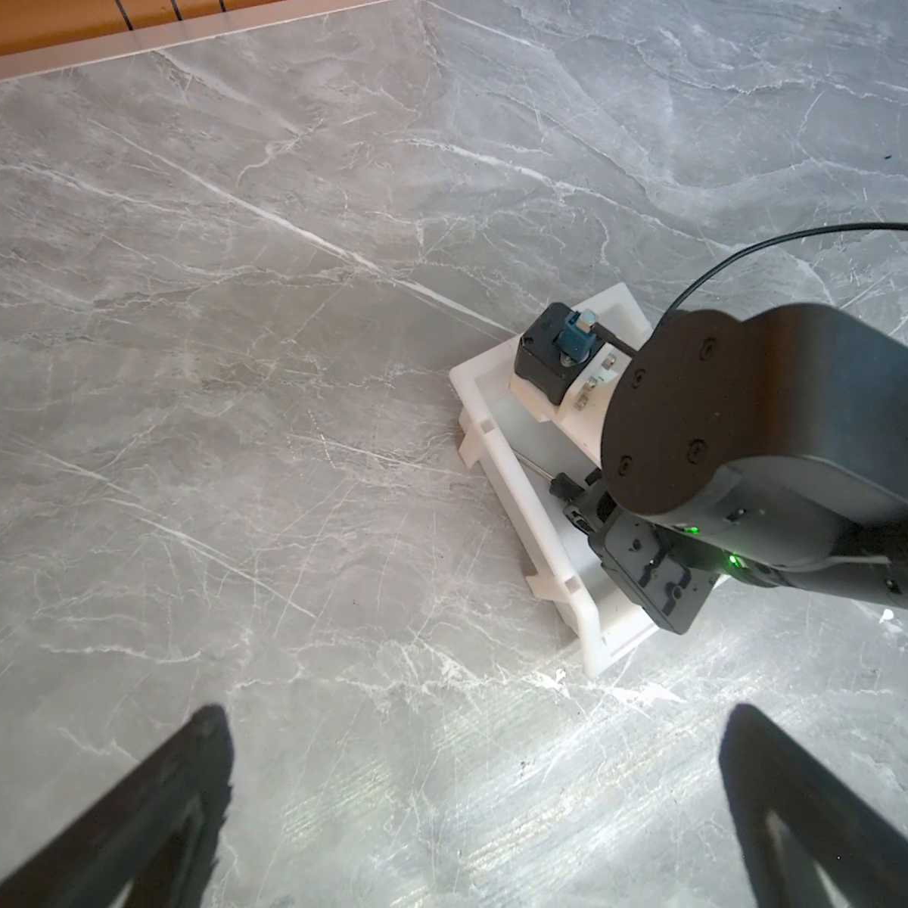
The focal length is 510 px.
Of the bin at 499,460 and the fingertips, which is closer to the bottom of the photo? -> The fingertips
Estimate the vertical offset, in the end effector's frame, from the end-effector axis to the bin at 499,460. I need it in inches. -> Down by 1.6 in
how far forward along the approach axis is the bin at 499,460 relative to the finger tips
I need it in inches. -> 7.0 in
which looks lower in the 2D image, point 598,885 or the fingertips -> Point 598,885
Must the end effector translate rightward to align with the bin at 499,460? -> Yes
